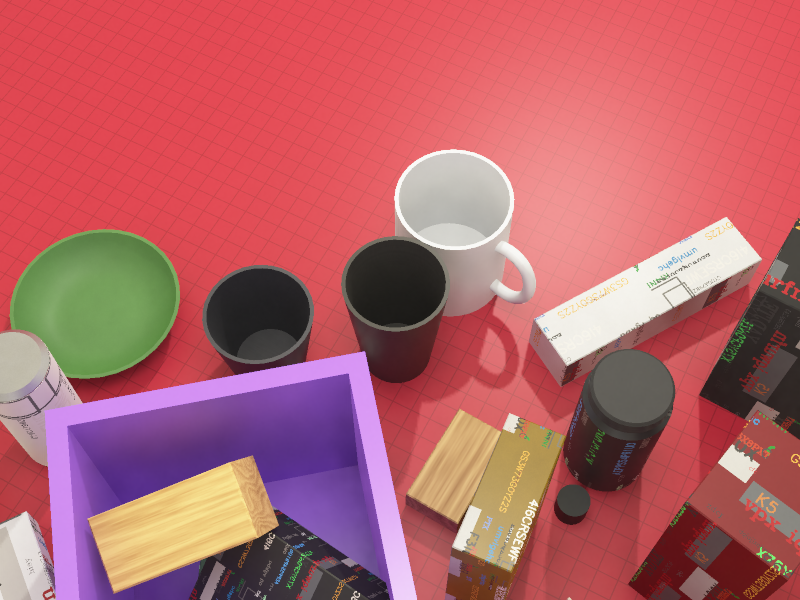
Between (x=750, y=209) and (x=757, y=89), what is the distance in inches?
5.15

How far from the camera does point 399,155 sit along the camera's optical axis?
991 mm

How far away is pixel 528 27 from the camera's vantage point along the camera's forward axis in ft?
3.474

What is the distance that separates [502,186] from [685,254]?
160 millimetres

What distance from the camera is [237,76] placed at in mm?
1033

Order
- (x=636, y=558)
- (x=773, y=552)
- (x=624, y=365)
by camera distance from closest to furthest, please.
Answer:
1. (x=773, y=552)
2. (x=624, y=365)
3. (x=636, y=558)

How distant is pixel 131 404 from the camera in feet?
2.287

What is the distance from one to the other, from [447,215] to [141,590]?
0.381 meters

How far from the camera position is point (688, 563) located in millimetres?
707

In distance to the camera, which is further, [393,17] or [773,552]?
[393,17]

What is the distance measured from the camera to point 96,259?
0.930 meters

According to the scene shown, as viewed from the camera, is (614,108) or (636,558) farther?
(614,108)

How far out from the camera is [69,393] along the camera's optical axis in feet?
2.627

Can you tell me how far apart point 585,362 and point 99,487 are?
36.8 centimetres

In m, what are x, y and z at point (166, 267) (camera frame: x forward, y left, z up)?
(0.911, 0.188, 0.026)

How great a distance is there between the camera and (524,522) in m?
0.665

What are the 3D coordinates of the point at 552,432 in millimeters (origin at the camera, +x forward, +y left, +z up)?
(691, -93, -81)
